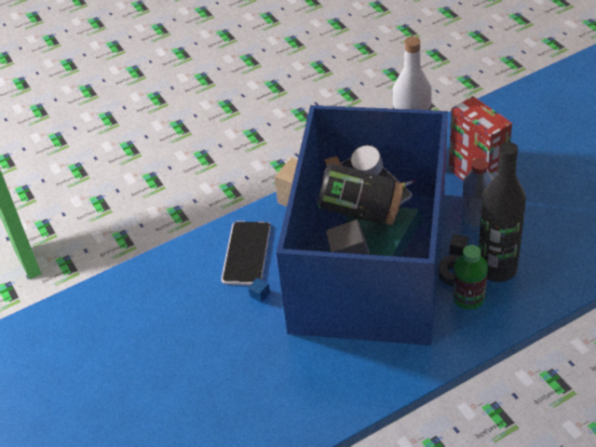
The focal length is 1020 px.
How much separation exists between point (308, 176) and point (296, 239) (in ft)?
0.498

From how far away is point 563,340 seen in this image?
9.326 ft

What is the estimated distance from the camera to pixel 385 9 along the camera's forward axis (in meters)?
3.992

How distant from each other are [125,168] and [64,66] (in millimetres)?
662

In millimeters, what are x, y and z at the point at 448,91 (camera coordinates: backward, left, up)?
(-3621, -532, 467)

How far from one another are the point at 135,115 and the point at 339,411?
7.069 feet

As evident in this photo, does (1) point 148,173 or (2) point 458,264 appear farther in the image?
(1) point 148,173

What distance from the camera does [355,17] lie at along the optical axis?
3973 mm

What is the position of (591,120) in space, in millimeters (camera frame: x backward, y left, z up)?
(-2184, -627, 220)

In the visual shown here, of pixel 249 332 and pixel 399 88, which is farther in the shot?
pixel 399 88

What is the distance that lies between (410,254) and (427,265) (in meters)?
0.300

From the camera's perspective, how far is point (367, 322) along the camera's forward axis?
1.789m

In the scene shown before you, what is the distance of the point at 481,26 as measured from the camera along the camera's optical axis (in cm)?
387.0

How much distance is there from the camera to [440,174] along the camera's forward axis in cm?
179.0

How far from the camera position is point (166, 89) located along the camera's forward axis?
12.300ft

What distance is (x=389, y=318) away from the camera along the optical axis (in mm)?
1772

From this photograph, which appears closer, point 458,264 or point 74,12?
point 458,264
